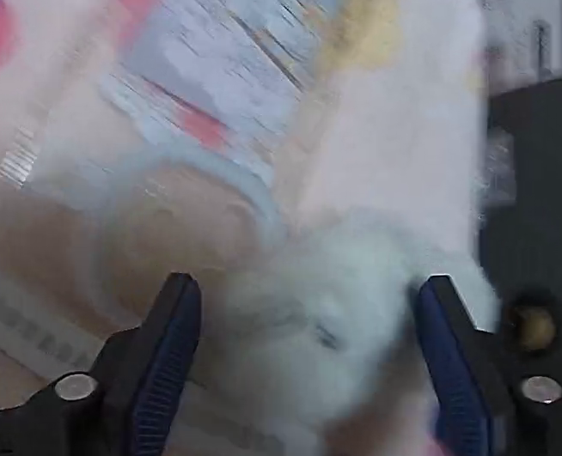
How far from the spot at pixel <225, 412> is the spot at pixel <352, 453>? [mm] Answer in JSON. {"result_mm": 48}
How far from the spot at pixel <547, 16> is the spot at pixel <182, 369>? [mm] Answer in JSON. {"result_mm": 188}
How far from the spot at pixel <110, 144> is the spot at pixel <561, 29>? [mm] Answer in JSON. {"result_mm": 171}
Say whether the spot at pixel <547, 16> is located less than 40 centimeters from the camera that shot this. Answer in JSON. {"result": true}
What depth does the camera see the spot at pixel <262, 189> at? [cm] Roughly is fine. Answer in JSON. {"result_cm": 14}
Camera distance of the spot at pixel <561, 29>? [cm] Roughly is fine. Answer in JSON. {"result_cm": 18}
